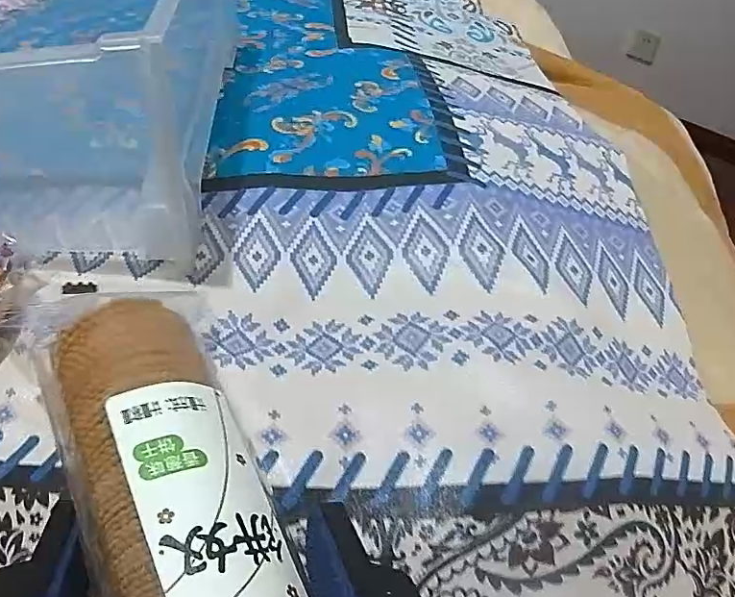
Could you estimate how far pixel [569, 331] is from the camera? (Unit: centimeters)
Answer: 17.2 centimeters
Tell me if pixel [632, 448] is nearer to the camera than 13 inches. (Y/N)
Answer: Y
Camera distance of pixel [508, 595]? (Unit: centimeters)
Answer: 11.3 centimeters
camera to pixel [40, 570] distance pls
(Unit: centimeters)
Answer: 7.8 centimeters
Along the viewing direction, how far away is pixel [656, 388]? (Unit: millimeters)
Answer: 169 millimeters
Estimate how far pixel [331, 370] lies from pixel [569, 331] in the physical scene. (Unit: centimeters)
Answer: 7.4 centimeters
